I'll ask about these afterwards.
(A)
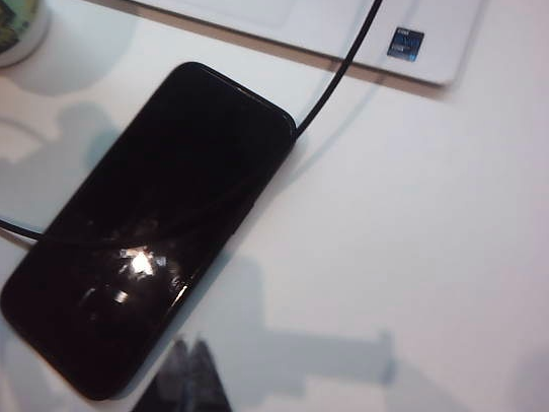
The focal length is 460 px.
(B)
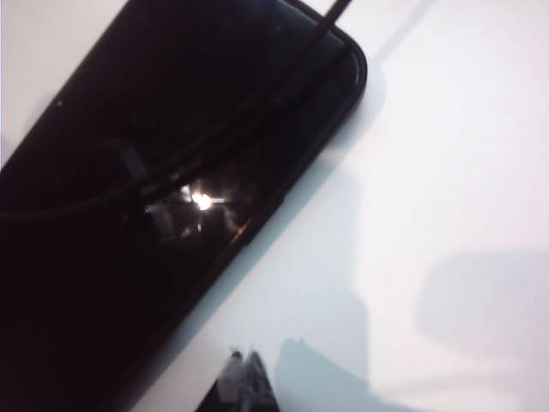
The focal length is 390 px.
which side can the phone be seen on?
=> left
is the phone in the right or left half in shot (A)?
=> left
